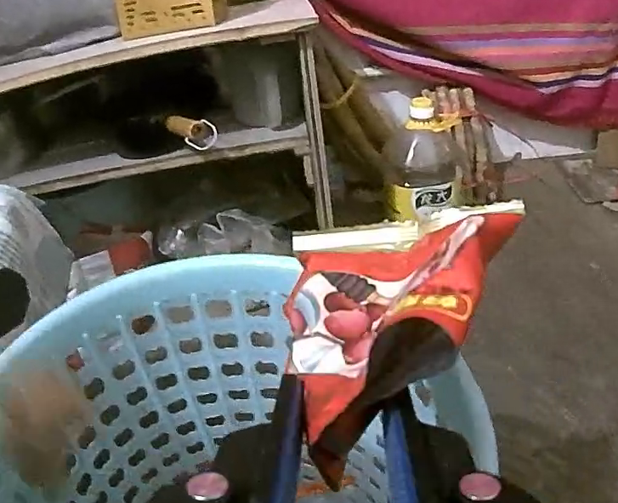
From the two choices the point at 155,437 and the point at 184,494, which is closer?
the point at 184,494

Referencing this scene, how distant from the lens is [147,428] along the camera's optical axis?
0.33 metres

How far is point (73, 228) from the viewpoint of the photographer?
1.02 m

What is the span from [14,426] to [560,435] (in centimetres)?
75.3

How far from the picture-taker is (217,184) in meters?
1.05

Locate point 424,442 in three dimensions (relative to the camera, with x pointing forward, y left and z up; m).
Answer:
(0.092, -0.021, -0.036)

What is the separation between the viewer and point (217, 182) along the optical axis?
1.06 m

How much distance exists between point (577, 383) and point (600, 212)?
0.57 metres

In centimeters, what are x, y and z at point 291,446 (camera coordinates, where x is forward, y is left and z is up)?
(9.0, 0.4, -3.5)

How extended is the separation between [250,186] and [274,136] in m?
0.26

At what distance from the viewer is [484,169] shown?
1.20 meters

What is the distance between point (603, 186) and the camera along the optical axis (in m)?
1.24

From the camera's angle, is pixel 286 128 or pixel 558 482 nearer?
pixel 558 482

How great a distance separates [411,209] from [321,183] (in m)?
0.27

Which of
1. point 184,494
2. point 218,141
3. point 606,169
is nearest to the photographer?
point 184,494

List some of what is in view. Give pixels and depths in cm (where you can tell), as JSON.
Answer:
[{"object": "light blue perforated basket", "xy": [135, 288], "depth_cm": 28.8}, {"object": "red snack bag", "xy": [390, 305]}]

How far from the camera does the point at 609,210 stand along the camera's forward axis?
3.835 feet

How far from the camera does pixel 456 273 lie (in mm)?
111
